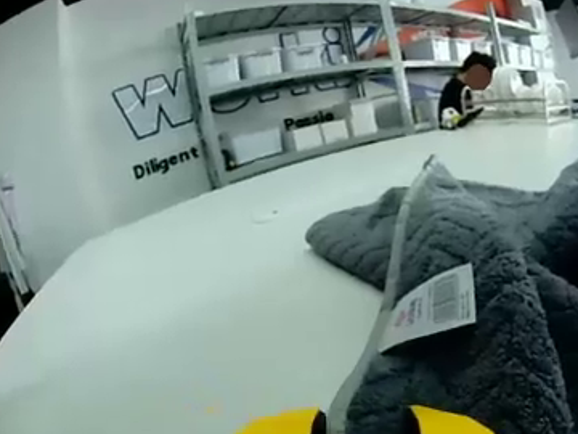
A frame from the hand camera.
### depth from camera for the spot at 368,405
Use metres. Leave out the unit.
0.110

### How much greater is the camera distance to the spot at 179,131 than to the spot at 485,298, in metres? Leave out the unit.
2.377

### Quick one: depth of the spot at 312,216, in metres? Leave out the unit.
0.439

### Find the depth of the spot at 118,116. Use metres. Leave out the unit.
2.286

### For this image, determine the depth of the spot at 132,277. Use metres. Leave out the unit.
0.417

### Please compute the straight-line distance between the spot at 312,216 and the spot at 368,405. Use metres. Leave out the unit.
0.337

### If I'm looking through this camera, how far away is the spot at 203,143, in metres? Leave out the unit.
2.568

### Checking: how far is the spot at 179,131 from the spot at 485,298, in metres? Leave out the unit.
2.649

